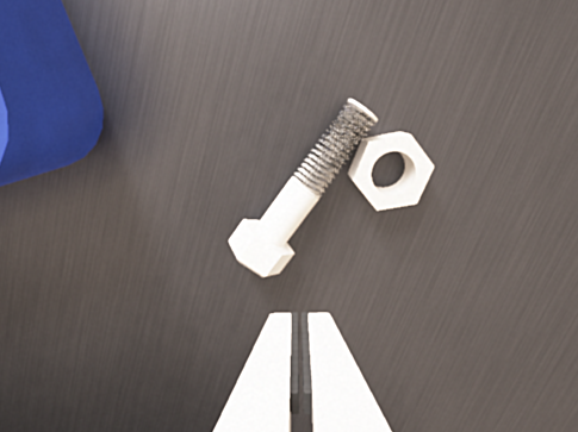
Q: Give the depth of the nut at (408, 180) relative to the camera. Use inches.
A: Roughly 8.7 in from the viewpoint.
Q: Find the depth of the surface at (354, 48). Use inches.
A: It's 8.4 in away.
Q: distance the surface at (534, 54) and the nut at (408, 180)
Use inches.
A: Just about 3.8 in.
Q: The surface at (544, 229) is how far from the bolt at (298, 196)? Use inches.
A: It's about 6.3 in.
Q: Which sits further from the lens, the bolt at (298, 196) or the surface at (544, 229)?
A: The farther one is the surface at (544, 229).
